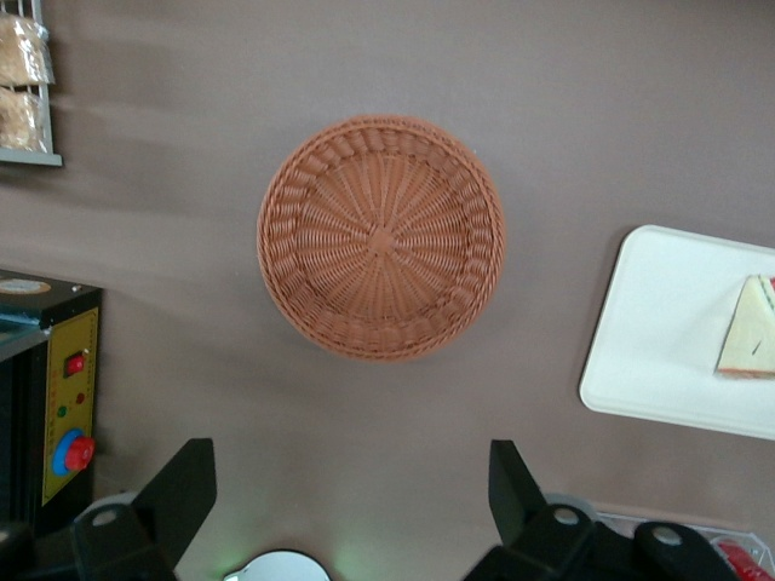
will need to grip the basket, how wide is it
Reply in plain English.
The width across the basket works out to 290 mm.
